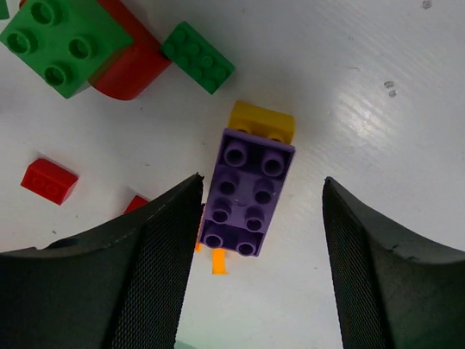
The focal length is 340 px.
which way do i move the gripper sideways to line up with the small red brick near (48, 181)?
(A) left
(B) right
A

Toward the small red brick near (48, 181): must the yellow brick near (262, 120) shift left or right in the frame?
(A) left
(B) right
A

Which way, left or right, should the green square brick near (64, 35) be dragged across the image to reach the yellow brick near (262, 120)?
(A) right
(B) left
A

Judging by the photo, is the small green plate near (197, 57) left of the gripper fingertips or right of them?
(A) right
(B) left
B

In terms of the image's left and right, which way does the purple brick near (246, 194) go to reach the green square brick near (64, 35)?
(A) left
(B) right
A

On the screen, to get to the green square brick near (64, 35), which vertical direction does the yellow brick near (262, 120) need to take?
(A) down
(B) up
B

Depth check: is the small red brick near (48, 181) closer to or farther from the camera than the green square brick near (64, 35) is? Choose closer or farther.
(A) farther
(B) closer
A

